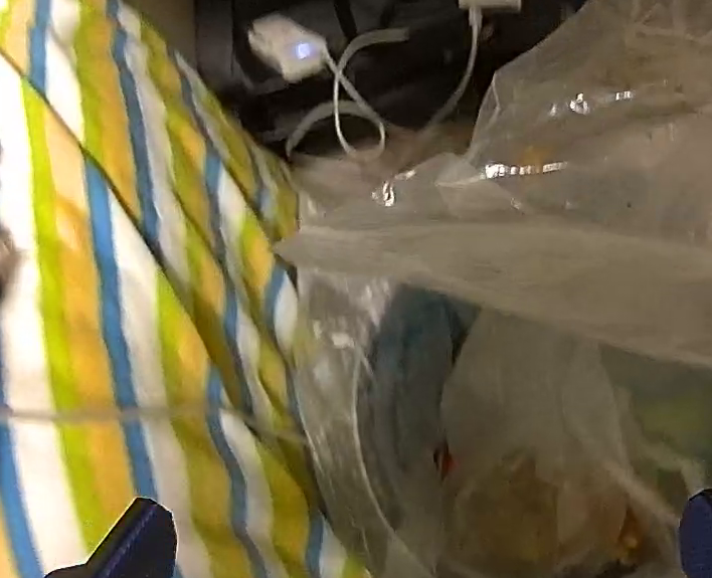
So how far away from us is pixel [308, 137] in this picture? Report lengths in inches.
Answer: 26.1 in
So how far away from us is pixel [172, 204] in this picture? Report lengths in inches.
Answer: 11.9 in
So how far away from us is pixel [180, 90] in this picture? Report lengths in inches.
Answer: 14.6 in
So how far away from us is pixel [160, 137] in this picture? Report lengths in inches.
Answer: 12.4 in
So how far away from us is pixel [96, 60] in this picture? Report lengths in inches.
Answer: 12.1 in
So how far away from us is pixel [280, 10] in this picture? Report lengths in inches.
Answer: 25.3 in
